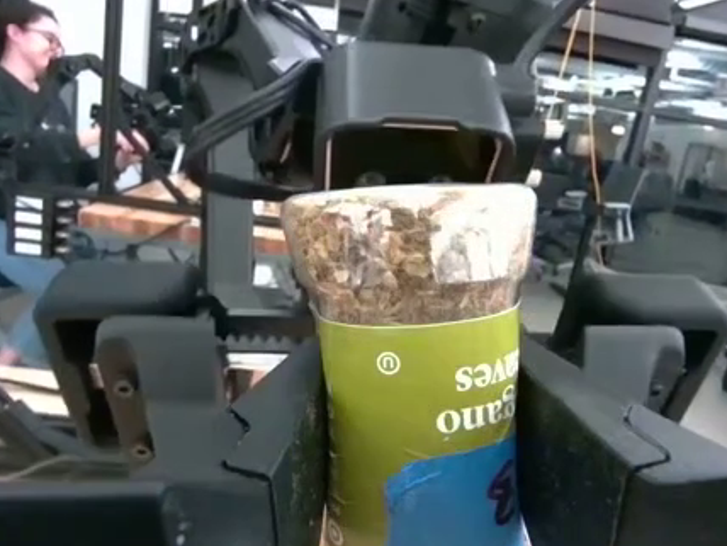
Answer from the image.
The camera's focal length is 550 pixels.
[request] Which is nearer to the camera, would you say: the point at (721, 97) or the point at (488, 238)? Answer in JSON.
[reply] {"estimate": "point at (488, 238)"}
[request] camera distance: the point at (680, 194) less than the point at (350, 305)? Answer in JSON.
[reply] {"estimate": false}
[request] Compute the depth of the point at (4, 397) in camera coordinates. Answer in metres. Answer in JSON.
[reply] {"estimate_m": 0.46}
